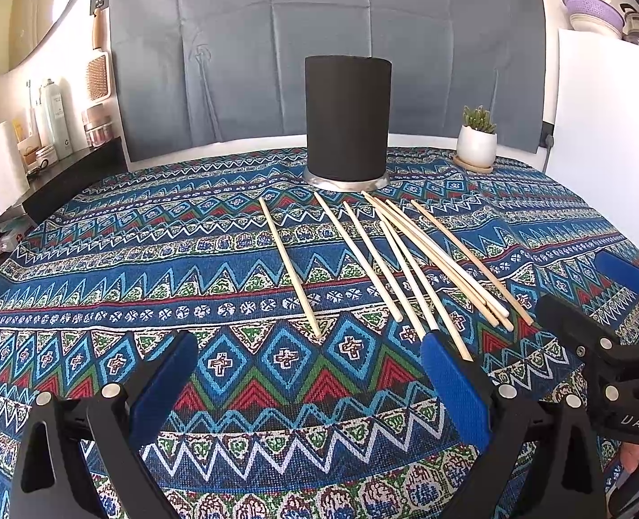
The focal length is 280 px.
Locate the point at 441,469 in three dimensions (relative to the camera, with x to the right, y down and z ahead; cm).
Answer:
(5.8, 9.7, 9.1)

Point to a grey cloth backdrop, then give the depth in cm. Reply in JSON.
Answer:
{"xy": [332, 43], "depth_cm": 45.4}

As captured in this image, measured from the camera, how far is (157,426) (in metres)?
0.064

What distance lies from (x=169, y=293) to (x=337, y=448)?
0.158 meters

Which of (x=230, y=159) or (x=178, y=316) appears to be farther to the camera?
(x=230, y=159)

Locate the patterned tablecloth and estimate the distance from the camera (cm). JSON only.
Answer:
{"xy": [264, 385], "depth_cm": 13.3}

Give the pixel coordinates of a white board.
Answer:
(615, 142)

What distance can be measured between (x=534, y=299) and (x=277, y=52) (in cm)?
60.0

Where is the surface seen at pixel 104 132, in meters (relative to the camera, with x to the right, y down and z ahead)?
(-0.496, -0.294, 0.447)

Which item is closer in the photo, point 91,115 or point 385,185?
point 385,185

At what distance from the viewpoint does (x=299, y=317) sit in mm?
173

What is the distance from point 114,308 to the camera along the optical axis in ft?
0.552

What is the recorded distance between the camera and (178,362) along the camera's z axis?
0.085 meters

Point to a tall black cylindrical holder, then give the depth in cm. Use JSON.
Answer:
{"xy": [347, 122], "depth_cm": 28.6}

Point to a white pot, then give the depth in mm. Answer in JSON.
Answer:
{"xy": [476, 142], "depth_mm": 405}

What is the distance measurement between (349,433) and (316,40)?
2.086ft

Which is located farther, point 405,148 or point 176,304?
point 405,148

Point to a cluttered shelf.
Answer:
[39, 142]

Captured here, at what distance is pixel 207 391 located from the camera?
12.7cm

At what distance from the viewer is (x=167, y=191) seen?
13.85 inches

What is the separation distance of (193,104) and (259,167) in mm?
282

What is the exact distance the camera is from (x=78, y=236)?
0.254 m

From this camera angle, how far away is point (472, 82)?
1.709ft
